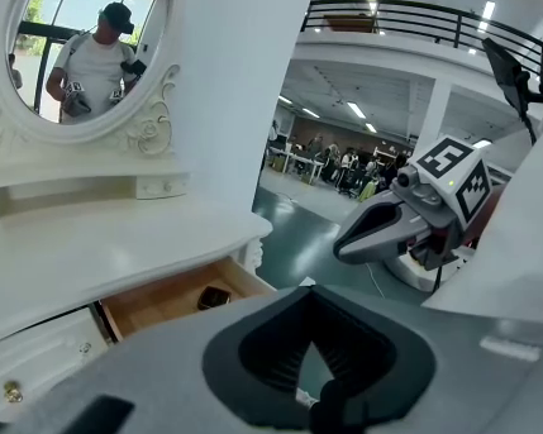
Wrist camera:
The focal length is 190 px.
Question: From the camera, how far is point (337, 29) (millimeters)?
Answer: About 2207mm.

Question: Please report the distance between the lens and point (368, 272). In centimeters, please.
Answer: About 185.3cm.

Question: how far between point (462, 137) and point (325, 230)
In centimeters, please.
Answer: About 361.2cm.

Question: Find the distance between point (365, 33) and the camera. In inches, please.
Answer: About 69.9in.

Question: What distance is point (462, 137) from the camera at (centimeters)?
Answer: About 255.8cm.

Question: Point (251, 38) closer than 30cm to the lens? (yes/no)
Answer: No.

